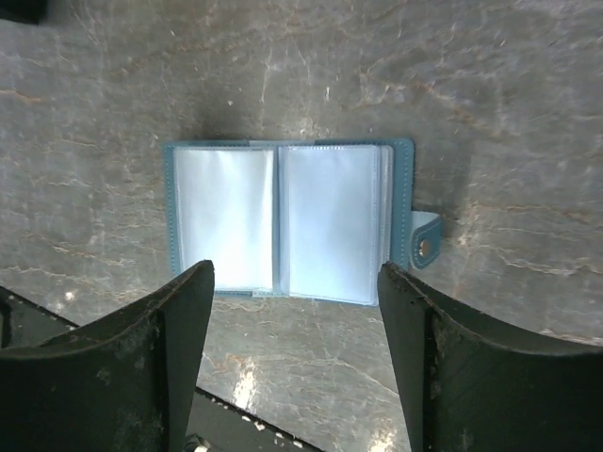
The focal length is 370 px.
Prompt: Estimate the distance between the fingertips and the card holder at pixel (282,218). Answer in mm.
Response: 87

